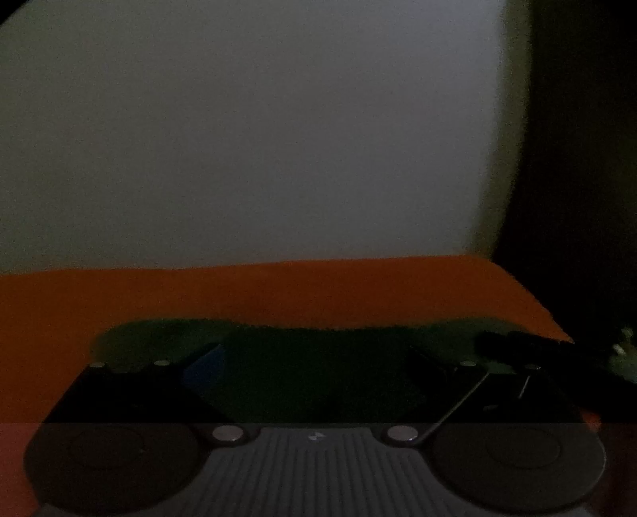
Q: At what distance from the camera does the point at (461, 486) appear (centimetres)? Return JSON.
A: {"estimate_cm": 4.1}
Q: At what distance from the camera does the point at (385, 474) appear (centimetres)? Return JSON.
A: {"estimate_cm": 4.7}
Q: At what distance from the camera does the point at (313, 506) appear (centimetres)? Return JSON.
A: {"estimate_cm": 4.0}
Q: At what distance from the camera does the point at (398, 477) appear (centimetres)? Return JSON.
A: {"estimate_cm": 4.6}
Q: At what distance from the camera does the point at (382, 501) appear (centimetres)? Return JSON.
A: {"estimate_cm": 4.0}
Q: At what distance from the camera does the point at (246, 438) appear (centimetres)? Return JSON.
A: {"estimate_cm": 5.9}
